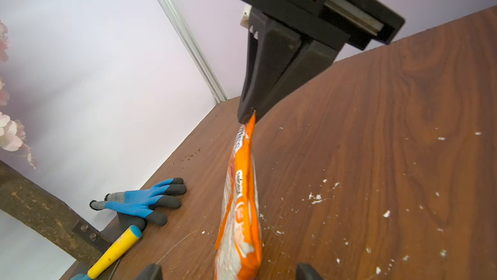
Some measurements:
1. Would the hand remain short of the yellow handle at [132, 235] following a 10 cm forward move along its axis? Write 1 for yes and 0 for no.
1
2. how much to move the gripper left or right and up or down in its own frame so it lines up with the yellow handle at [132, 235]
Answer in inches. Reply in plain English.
The alignment correction needed for the yellow handle at [132, 235] in the gripper's own frame is 6 in left and 8 in down.
